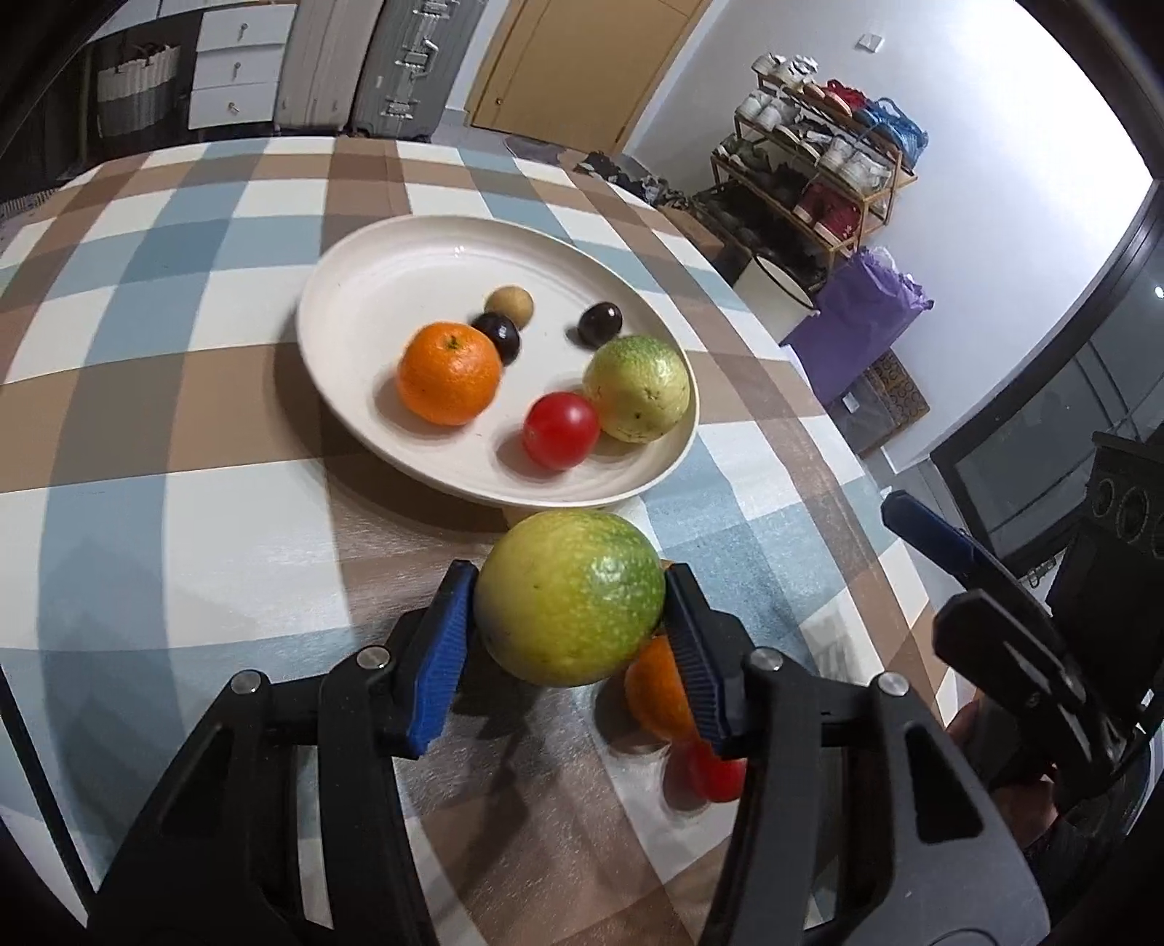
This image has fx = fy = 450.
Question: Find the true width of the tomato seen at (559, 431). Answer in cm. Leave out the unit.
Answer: 3.4

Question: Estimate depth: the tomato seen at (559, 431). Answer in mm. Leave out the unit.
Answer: 203

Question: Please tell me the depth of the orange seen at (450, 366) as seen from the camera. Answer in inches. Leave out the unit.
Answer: 7.4

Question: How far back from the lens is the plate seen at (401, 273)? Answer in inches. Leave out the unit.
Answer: 10.2

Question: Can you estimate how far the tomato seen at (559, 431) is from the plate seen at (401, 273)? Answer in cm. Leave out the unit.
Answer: 15.9

